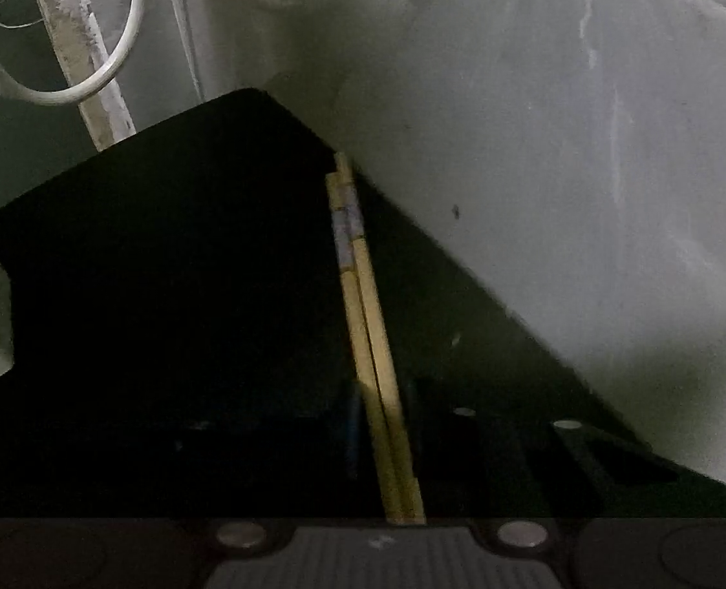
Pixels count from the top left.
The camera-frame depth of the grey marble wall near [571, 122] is 10 cm.
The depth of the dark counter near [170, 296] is 20 cm.
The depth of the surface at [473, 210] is 16 cm.
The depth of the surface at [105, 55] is 45 cm.
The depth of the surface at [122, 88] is 49 cm.
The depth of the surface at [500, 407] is 17 cm.
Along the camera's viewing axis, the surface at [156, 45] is 46 cm out.
